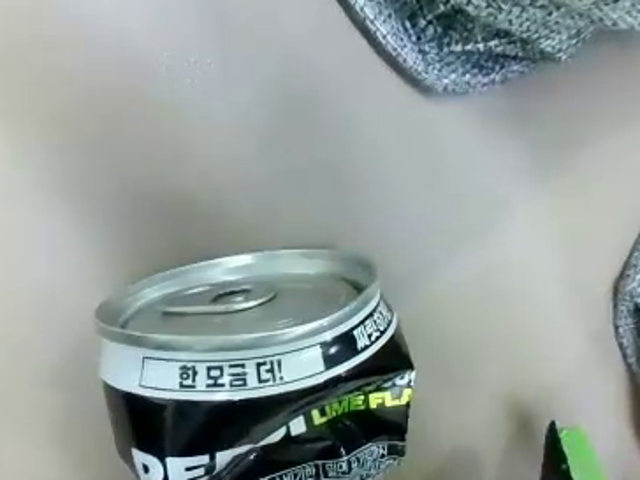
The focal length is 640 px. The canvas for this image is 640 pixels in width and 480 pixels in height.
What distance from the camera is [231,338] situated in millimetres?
101

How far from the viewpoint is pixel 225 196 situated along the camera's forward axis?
0.144m

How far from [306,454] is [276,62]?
85 mm

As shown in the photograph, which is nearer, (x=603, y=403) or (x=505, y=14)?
(x=505, y=14)

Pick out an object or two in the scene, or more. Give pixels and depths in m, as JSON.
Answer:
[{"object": "crushed black can", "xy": [250, 445], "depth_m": 0.101}]

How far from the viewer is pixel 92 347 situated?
0.475ft

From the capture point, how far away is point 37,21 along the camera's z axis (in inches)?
5.09

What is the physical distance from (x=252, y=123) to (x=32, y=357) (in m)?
0.077

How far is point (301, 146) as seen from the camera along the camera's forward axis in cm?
14.5

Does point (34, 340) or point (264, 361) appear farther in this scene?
point (34, 340)

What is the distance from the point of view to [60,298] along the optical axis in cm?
14.1

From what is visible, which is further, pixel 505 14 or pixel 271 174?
pixel 271 174

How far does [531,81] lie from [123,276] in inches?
4.33

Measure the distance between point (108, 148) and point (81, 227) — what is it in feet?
0.063

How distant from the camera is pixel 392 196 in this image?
5.91 inches

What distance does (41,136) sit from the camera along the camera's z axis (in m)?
0.134

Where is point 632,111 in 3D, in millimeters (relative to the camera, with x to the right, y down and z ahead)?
(85, -35, 157)

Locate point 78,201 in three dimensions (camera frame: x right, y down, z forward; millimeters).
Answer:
(-55, -9, 138)
